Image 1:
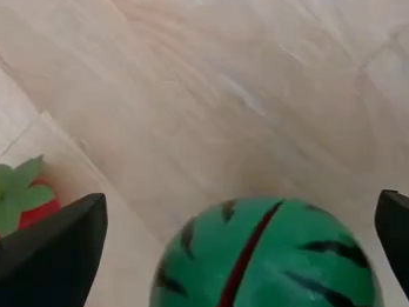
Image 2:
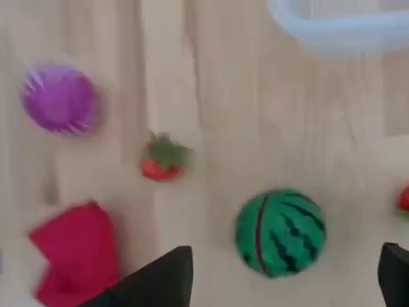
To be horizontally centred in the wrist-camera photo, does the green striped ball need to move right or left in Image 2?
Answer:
left
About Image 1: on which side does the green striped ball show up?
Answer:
right
